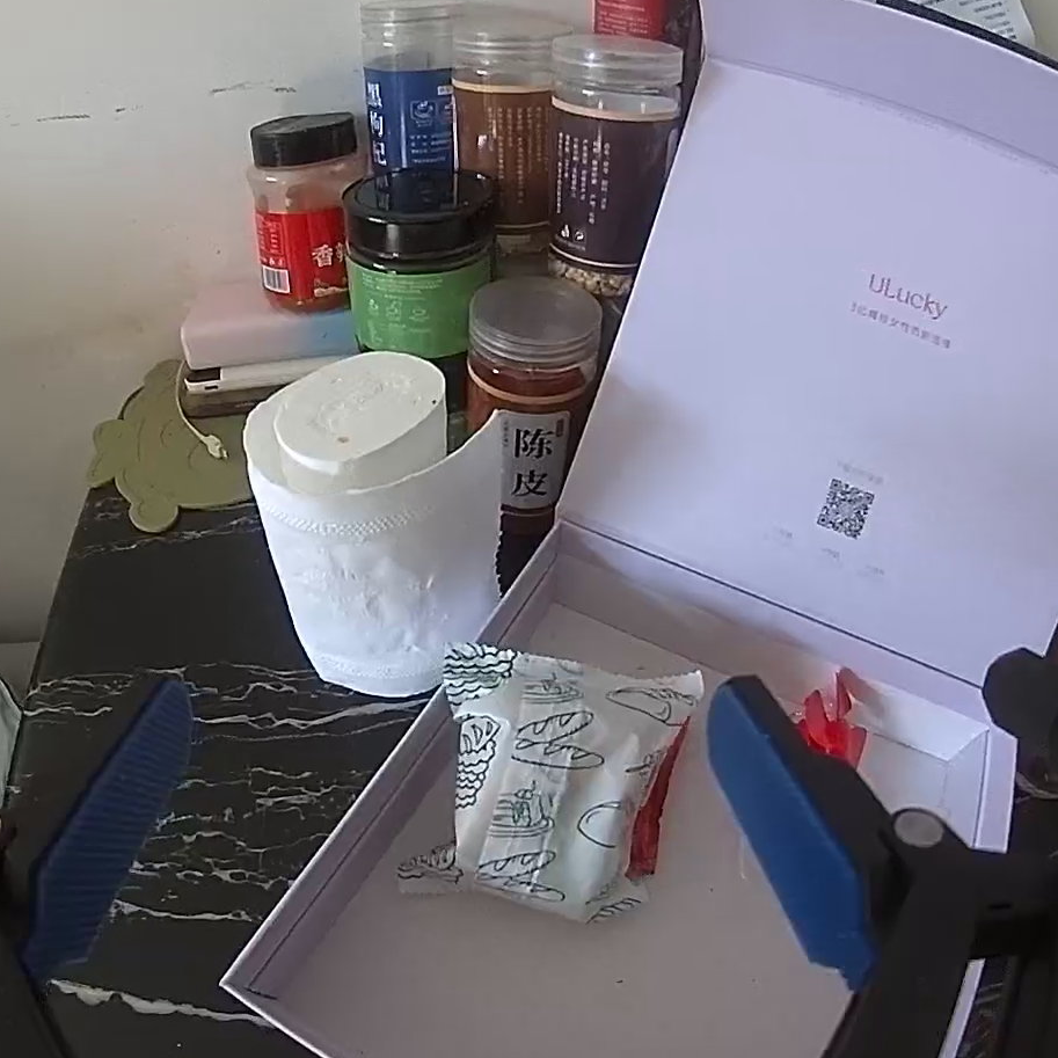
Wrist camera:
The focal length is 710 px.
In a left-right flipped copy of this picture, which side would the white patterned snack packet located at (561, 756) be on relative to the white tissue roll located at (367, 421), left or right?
Left.
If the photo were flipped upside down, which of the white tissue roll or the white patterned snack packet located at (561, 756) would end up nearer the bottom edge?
The white tissue roll.
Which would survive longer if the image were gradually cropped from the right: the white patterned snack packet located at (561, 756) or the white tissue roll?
The white tissue roll.
